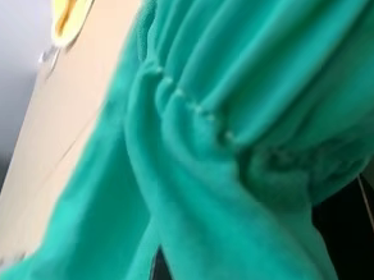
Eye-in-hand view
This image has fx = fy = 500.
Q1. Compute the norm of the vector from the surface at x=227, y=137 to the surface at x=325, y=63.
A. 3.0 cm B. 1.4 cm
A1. B

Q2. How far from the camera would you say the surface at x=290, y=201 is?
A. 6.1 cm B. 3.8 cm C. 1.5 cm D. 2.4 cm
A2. A

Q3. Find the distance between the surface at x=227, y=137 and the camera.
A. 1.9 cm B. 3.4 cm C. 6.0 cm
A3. C

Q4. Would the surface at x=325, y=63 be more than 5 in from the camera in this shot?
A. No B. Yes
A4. A

